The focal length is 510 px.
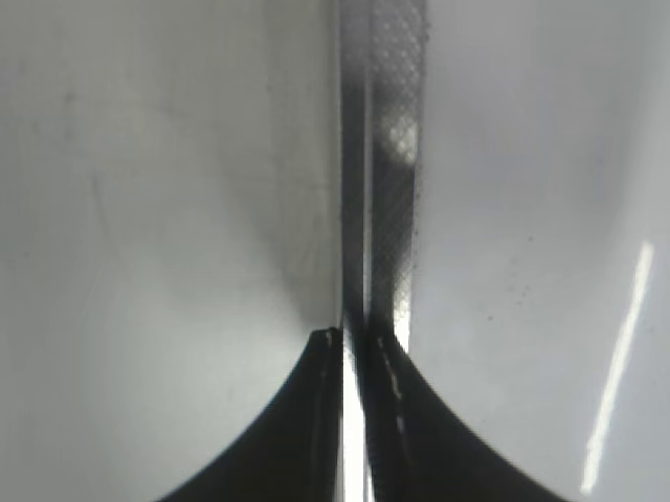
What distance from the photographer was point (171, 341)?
12.5cm

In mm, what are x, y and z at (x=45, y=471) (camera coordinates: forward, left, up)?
(139, 77, -63)

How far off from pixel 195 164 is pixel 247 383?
0.190ft

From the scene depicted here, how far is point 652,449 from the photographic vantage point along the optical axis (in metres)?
0.147

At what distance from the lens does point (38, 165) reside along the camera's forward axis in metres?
0.107

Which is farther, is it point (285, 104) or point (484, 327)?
point (484, 327)

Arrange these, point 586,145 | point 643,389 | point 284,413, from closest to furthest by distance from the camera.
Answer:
point 284,413 → point 586,145 → point 643,389

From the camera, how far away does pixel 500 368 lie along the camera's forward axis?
0.129 m

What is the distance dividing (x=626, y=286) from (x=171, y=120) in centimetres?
10.9

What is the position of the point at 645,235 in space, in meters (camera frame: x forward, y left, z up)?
(0.118, -0.070, 0.000)

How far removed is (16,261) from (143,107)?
0.046 m

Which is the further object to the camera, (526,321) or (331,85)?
(526,321)

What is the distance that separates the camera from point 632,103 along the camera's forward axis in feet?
0.345

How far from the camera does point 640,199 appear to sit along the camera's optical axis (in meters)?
0.114

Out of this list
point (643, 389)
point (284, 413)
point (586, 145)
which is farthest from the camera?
point (643, 389)

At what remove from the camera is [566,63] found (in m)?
0.100

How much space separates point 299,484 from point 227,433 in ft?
0.259

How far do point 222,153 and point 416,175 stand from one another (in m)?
0.041

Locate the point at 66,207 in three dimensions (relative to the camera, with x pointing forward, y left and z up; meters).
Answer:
(0.110, 0.057, 0.006)

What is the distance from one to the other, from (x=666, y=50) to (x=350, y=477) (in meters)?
0.119

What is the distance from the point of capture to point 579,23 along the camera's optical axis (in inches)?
3.83

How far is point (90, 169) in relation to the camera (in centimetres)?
10.8

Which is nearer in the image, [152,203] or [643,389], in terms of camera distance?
[152,203]
